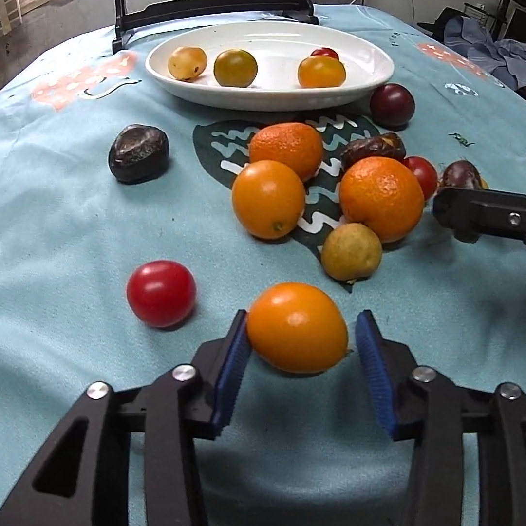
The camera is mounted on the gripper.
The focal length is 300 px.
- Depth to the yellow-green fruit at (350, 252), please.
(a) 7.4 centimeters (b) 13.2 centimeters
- b
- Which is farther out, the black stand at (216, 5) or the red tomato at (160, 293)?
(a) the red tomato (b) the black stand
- b
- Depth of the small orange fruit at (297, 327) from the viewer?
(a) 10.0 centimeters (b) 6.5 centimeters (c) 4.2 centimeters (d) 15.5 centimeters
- a
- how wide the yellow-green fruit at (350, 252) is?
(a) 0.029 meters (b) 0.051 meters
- a
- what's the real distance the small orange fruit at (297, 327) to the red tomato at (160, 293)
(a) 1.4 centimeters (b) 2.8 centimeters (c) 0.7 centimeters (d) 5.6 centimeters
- d
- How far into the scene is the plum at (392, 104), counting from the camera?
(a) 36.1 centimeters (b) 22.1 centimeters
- b
